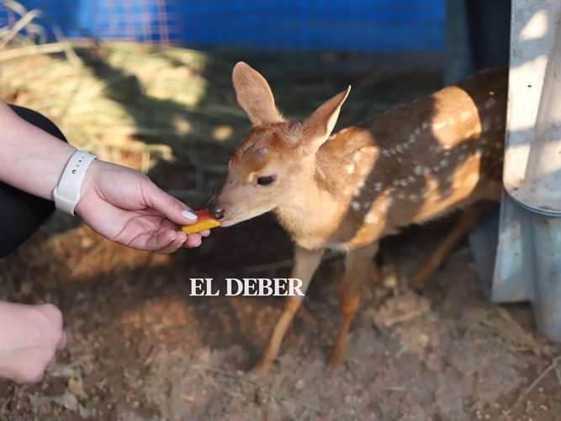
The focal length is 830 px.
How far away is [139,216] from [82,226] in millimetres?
1171

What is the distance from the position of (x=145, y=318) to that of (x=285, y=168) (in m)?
0.92

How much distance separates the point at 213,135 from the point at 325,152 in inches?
38.9

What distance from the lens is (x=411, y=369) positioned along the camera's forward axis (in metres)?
2.73

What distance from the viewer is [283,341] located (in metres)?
2.88

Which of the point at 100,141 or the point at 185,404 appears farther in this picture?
the point at 100,141

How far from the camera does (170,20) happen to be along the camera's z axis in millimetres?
4031

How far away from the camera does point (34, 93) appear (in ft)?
11.5

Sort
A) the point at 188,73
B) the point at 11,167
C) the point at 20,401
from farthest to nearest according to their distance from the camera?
the point at 188,73 → the point at 20,401 → the point at 11,167

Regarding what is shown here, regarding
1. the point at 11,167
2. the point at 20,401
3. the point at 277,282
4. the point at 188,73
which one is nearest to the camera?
the point at 11,167

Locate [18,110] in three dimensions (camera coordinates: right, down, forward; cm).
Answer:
(-72, -27, 226)

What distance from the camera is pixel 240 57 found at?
405 cm

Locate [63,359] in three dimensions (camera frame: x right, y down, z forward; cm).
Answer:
(-73, 50, 279)

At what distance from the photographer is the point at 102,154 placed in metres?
3.37

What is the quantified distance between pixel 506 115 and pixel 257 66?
1.70m

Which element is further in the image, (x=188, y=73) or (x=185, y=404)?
(x=188, y=73)

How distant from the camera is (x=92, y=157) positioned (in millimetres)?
2075

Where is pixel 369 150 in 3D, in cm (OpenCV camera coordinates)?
(28, -19, 267)

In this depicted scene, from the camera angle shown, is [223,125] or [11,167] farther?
[223,125]

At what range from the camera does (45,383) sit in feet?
8.81

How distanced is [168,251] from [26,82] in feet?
5.58

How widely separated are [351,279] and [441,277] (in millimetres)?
561

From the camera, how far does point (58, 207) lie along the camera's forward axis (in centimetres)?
209
